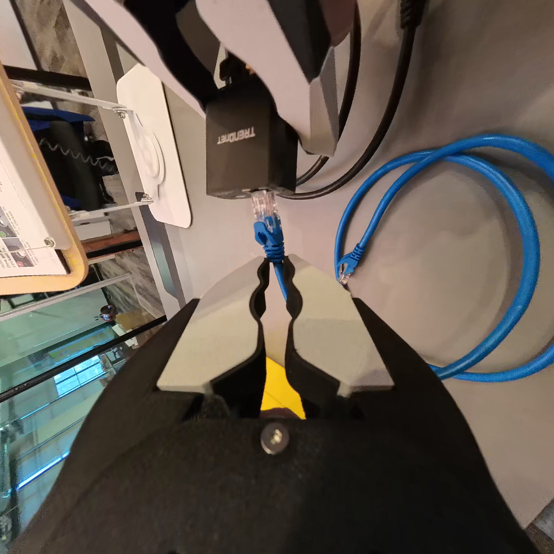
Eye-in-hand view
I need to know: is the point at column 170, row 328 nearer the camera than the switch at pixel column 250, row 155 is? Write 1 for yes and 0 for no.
1
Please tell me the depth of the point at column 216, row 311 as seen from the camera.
9 cm.
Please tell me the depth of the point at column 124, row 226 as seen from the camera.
310 cm.
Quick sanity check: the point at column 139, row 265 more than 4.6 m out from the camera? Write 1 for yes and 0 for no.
0
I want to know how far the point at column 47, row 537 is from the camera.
4 cm.
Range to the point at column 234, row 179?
12 cm.
